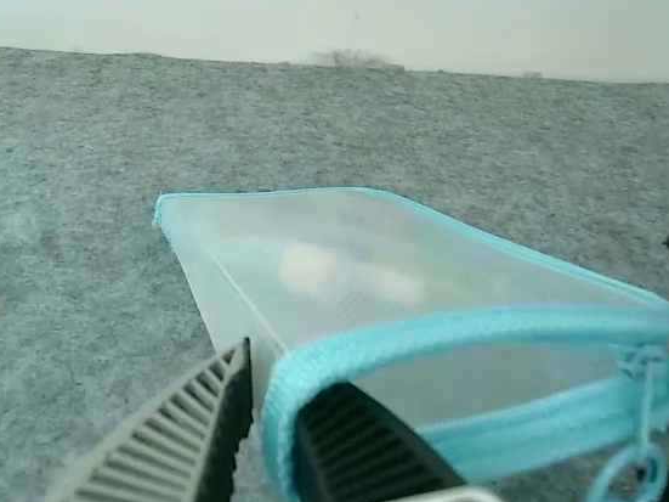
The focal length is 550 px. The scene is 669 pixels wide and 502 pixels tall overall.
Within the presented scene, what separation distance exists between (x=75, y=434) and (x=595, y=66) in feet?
1.428

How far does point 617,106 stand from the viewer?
1.351 feet

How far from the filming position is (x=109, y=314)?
24.4cm

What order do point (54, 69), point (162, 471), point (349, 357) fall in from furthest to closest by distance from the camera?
point (54, 69), point (349, 357), point (162, 471)

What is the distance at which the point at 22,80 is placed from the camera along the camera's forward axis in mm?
365

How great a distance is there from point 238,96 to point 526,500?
29.7 cm

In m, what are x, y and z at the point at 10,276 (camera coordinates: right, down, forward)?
(-0.152, 0.012, 0.252)

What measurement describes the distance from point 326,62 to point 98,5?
6.41 inches

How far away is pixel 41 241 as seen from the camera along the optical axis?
0.269 metres

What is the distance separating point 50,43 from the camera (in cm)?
39.2

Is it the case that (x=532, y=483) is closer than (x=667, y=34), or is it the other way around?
(x=532, y=483)

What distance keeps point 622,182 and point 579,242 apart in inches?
2.79

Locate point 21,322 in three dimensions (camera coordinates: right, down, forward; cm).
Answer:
(-13.7, 3.1, 23.6)

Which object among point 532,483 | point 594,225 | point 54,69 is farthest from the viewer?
point 54,69

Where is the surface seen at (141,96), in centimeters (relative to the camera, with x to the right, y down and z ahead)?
(-12.9, -10.3, 36.6)

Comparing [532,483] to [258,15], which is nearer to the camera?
[532,483]

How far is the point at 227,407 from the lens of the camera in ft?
0.340

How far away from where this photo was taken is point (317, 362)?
106 mm

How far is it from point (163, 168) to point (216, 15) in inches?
5.43

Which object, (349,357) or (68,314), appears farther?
(68,314)

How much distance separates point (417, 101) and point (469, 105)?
0.122ft

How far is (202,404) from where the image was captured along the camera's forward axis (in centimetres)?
10.5

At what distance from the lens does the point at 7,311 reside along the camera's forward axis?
0.239 meters
